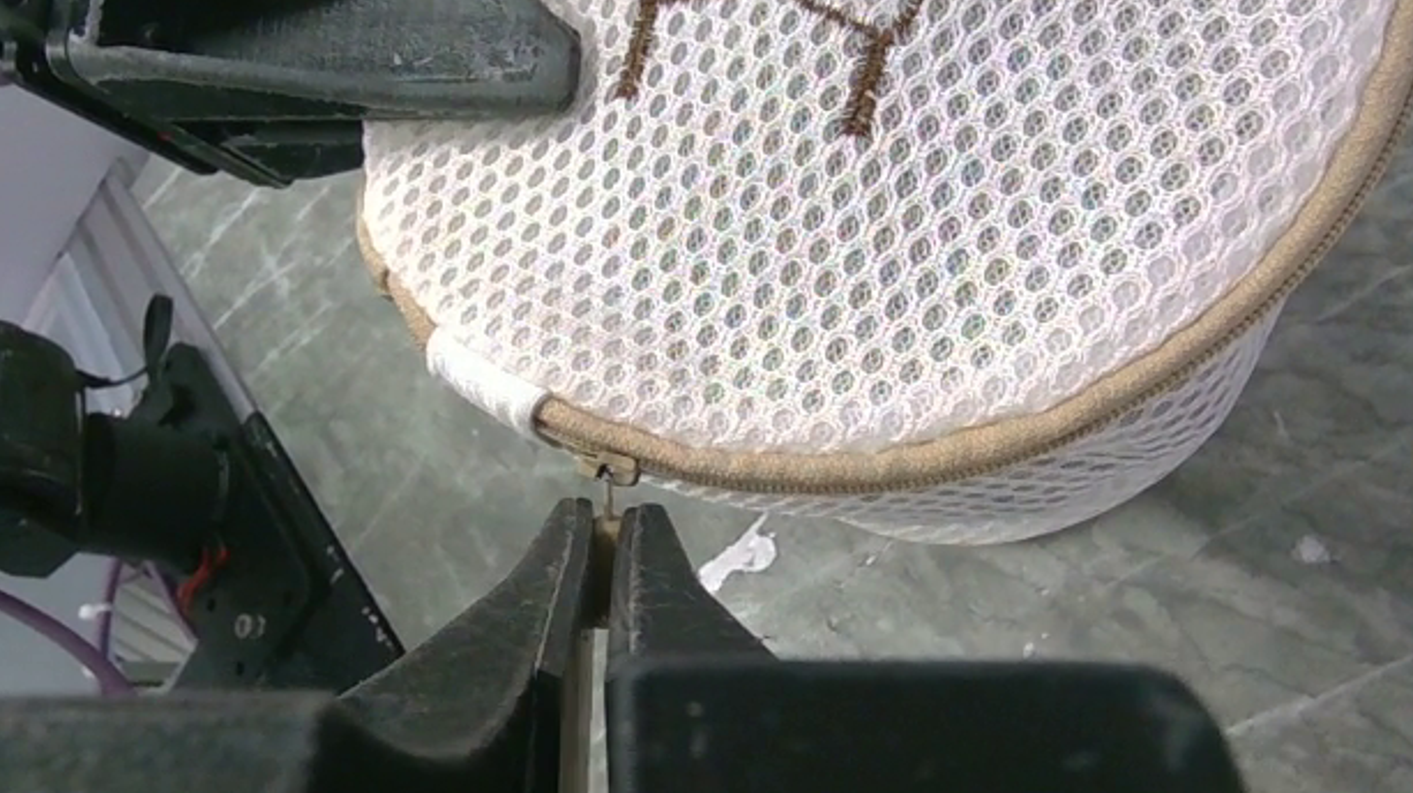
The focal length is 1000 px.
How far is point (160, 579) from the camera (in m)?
0.486
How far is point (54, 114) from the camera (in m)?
0.614
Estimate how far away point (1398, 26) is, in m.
0.110
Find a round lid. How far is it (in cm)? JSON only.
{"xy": [964, 150], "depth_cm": 13.6}
